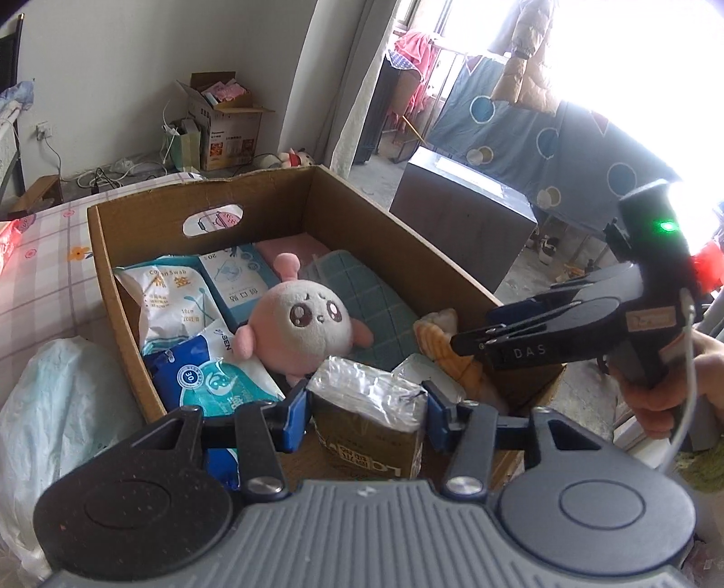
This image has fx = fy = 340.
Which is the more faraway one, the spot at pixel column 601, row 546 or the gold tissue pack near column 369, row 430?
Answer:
gold tissue pack near column 369, row 430
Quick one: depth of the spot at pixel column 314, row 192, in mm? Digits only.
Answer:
421
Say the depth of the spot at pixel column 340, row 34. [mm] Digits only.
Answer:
1193
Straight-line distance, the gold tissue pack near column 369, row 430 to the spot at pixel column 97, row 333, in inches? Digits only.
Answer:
12.2
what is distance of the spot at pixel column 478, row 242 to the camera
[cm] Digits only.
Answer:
124.4
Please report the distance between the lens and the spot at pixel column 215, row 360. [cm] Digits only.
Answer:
24.5
